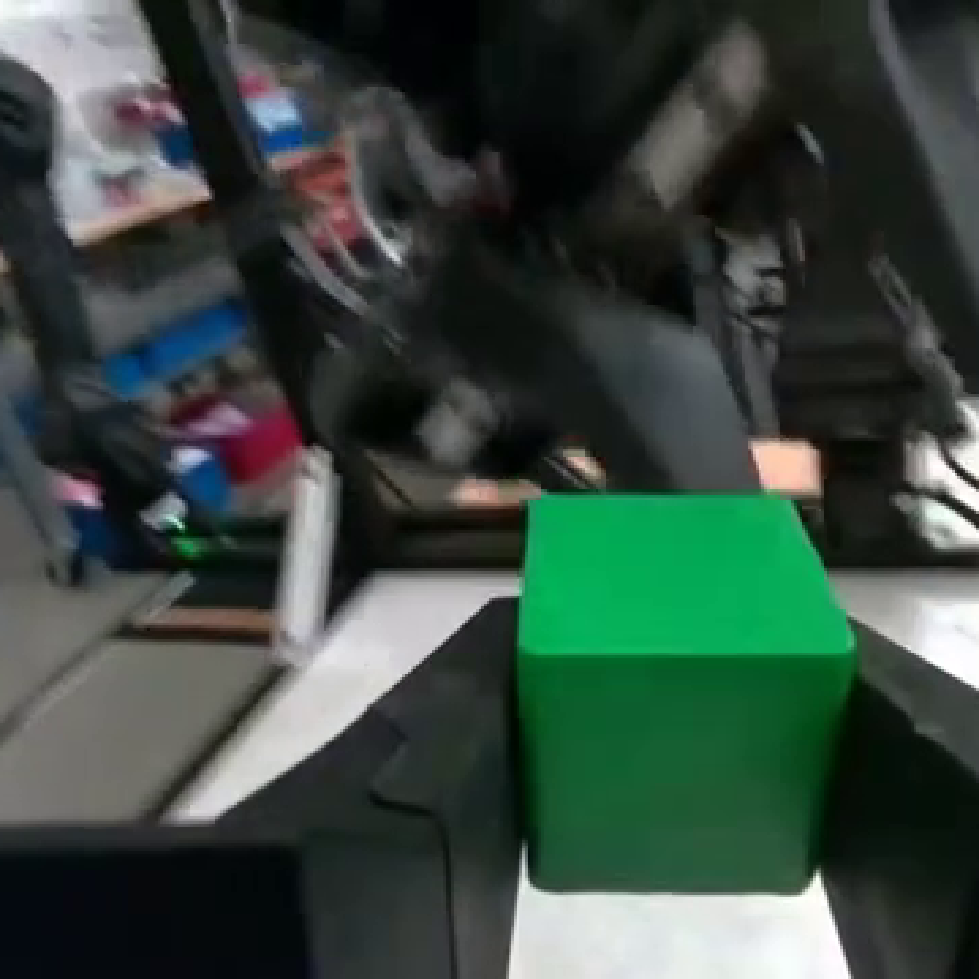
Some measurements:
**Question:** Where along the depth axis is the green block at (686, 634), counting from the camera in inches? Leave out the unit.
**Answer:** 3.1

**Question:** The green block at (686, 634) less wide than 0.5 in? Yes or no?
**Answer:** No

